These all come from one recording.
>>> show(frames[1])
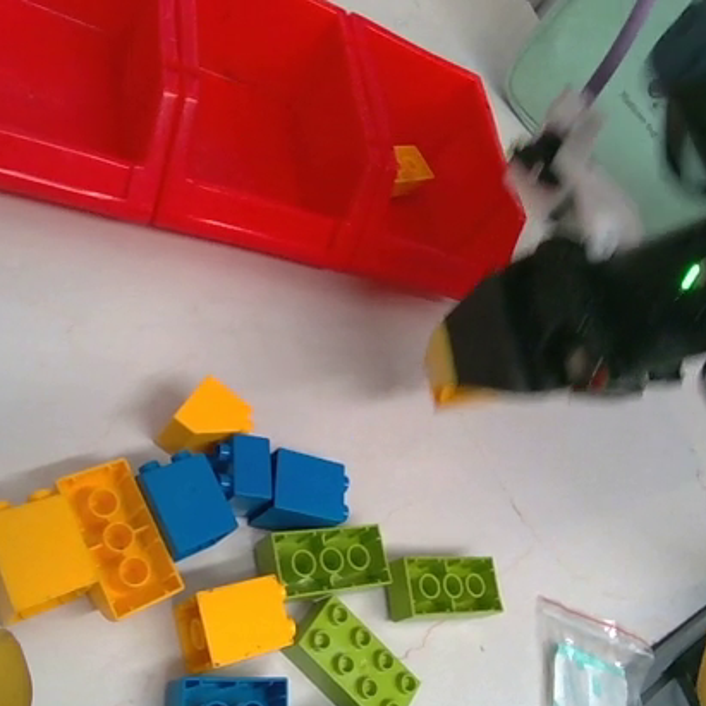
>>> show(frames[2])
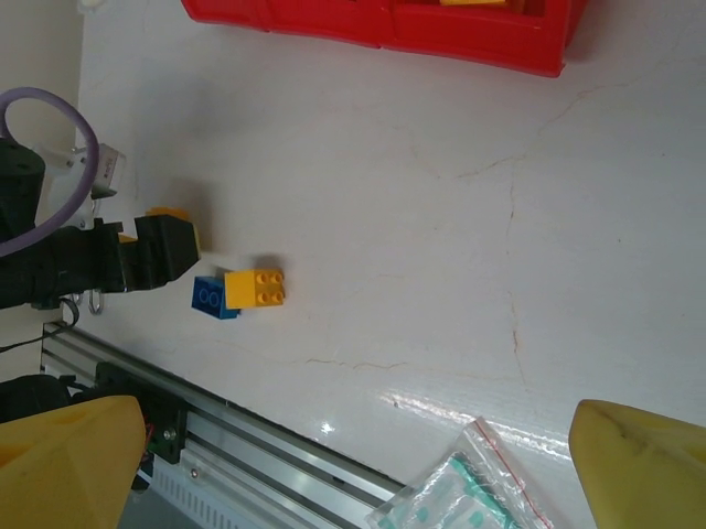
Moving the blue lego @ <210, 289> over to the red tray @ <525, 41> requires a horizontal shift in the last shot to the right.
